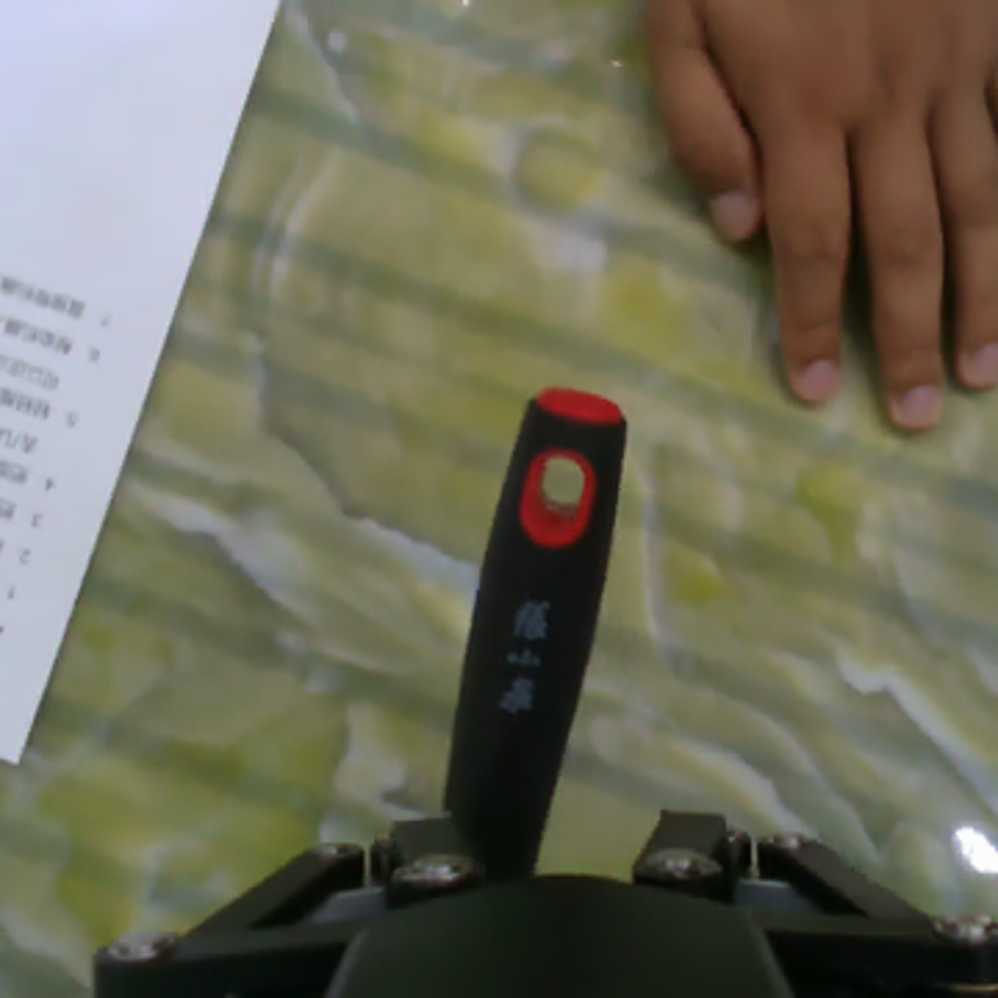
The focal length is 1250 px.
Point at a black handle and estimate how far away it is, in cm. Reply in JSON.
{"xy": [533, 625], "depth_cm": 24.8}
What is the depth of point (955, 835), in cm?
38.3
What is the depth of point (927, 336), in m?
0.37
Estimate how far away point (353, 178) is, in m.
0.39
